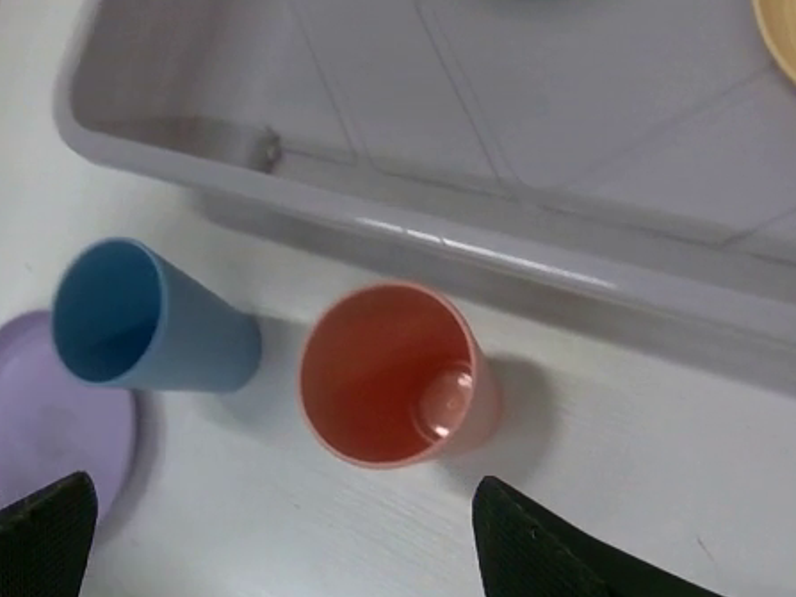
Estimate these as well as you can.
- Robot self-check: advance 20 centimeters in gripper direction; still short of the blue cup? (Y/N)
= Y
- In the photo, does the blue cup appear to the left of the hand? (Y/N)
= Y
